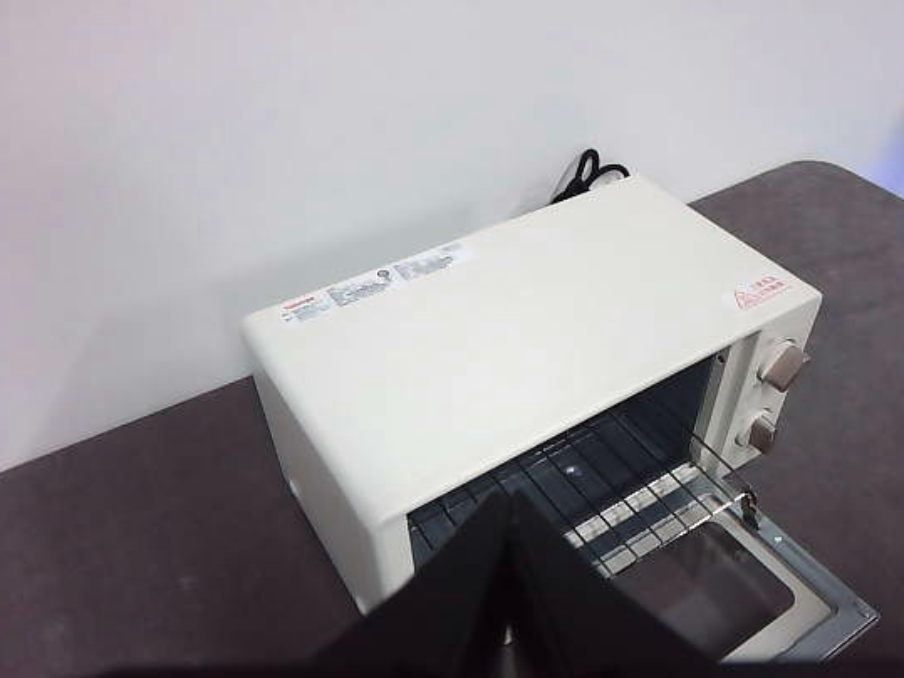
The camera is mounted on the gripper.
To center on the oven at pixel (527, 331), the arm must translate right.
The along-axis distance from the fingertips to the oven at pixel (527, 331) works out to 0.385m.
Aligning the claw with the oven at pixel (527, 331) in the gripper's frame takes 0.013m to the right and 0.089m down.
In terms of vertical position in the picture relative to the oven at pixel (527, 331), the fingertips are further down.
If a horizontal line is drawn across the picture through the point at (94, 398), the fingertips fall below it.
